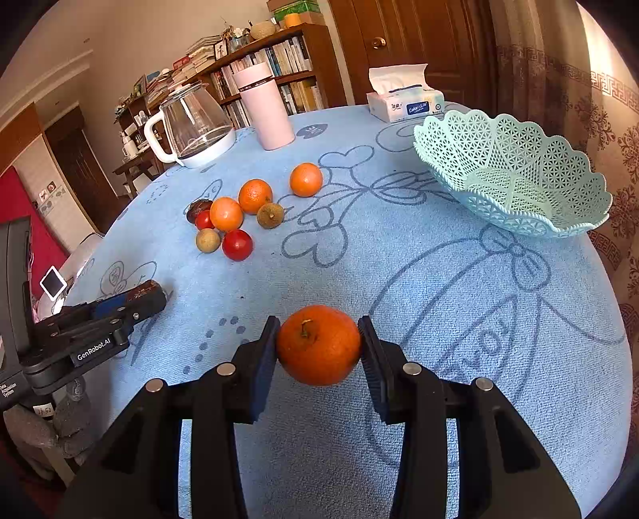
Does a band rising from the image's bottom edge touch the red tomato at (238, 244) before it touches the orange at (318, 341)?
No

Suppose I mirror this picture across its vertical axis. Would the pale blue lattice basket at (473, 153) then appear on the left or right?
Left

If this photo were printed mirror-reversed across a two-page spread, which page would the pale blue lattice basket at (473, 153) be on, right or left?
Left

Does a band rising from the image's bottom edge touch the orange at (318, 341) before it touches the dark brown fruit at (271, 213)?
Yes

